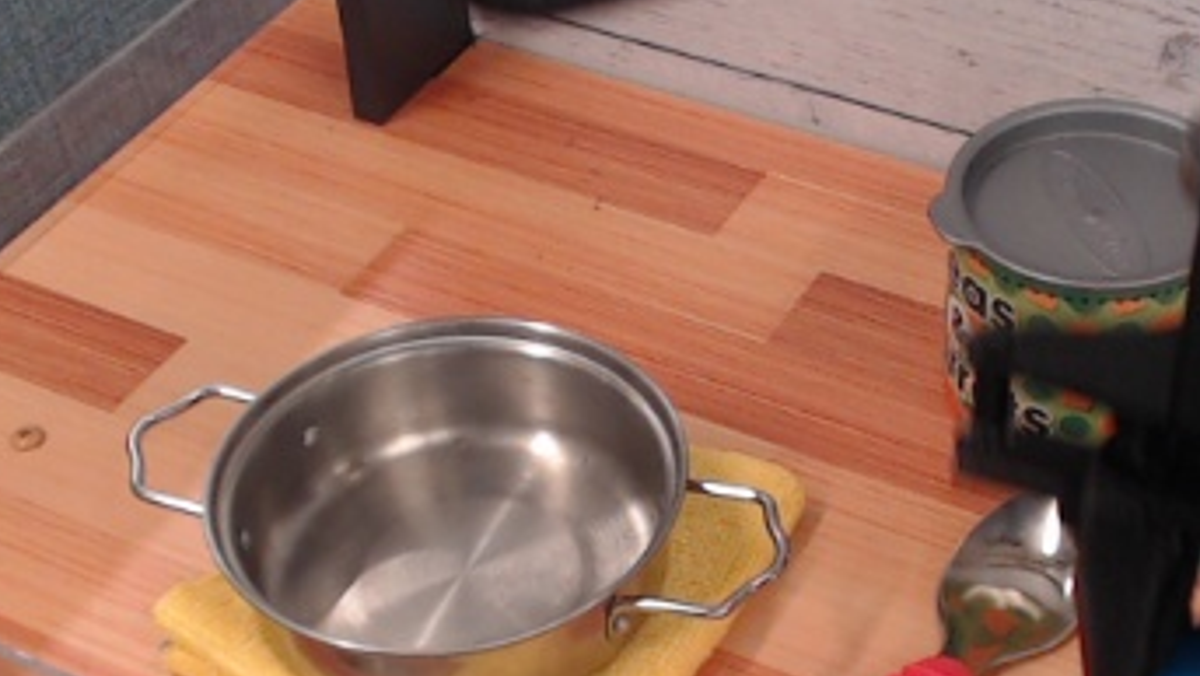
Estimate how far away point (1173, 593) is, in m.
0.378
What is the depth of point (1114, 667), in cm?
36.4
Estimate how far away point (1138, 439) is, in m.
0.347
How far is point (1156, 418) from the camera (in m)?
0.335
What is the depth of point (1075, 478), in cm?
35.6
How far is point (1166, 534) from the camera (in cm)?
34.6
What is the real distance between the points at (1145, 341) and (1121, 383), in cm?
1.3
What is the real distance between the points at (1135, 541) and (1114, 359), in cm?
3.0
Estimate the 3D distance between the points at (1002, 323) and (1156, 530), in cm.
4.3
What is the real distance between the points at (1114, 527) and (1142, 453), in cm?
1.3
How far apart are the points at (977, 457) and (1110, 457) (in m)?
0.025
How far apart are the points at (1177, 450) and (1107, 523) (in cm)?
2.1
